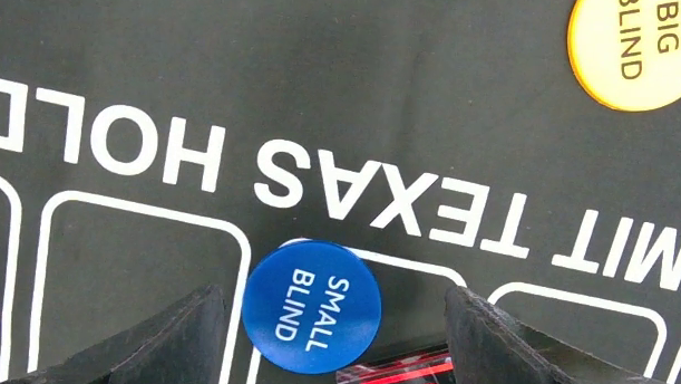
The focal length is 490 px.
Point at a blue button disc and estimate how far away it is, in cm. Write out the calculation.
Location: (312, 291)
Edges: (243, 306), (380, 306)
Size in pixels = 380 - 243 = 137 px
Actual size ≈ 4.8 cm
Depth = focal length · actual size / size in pixels = 490 · 4.8 / 137 = 17.2 cm
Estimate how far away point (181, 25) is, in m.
0.151
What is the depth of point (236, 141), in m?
0.159
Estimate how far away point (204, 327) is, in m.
0.127
